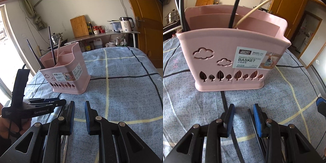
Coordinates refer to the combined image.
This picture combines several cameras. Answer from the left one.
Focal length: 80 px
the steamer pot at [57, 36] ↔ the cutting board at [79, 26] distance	468 millimeters.
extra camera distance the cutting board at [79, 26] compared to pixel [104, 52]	784 millimeters.
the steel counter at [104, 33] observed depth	1002 millimeters.
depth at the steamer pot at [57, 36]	1196 millimeters.
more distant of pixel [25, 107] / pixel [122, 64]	Pixel [122, 64].
